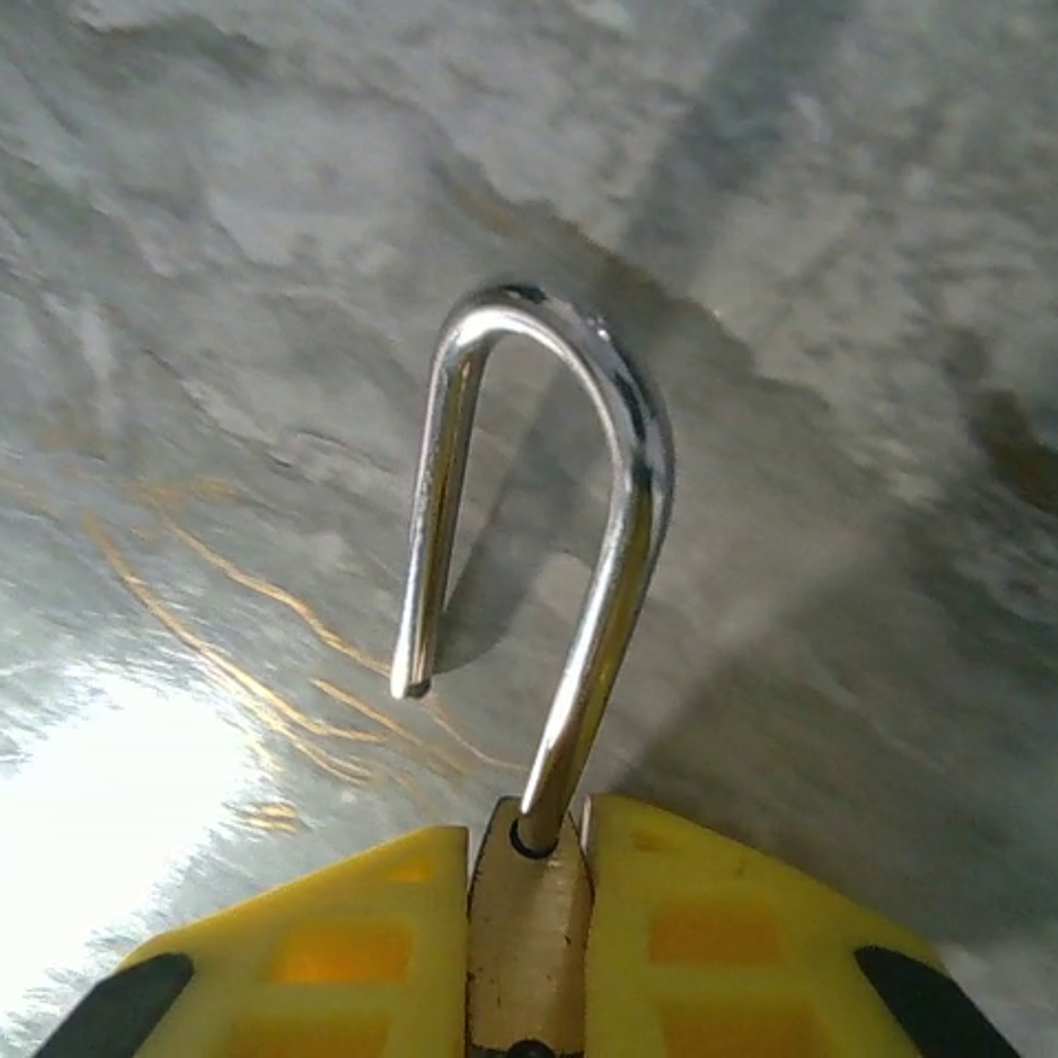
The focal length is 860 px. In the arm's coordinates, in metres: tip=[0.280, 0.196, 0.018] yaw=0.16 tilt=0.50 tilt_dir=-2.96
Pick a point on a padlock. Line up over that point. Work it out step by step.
Padlock: pixel (525, 953)
Going straight down, the gripper lands at: (545, 820)
Gap right in the picture ≈ 0.010 m, ignoring height (the point only appears left of the landing spot because of the viewpoint)
Gap up in the picture ≈ 0.010 m, ignoring height (the point only appears below the landing spot because of the viewpoint)
Picture right, in the arm's axes = (cos(yaw), sin(yaw)) = (cos(0.16), sin(0.16)) = (0.987, 0.159)
Picture up, in the arm's axes = (-sin(yaw), cos(yaw)) = (-0.159, 0.987)
Move = gap right · picture right + gap up · picture up = 0.010 · (0.987, 0.159) + 0.010 · (-0.159, 0.987) = (0.008, 0.011) m
New position = tip + move = (0.280, 0.196) + (0.008, 0.011) = (0.288, 0.207) m
Length of the move = √(0.008² + 0.011²) = 0.014 m
Lined up already (within 0.02 m)? 0.014 < 0.02, so yes
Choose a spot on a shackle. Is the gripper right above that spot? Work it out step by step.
Shackle: pixel (633, 525)
Going straight down, the gripper lands at: (545, 820)
Gap right in the picture ≈ 0.015 m
Gap up in the picture ≈ 0.046 m
Picture right, in the arm's axes = (cos(yaw), sin(yaw)) = (cos(0.16), sin(0.16)) = (0.987, 0.159)
Picture up, in the arm's axes = (-sin(yaw), cos(yaw)) = (-0.159, 0.987)
Move = gap right · picture right + gap up · picture up = 0.015 · (0.987, 0.159) + 0.046 · (-0.159, 0.987) = (0.007, 0.048) m
New position = tip + move = (0.280, 0.196) + (0.007, 0.048) = (0.287, 0.244) m
Length of the move = √(0.007² + 0.048²) = 0.049 m
Lined up (within 0.02 m)? 0.049 ≥ 0.02, so no
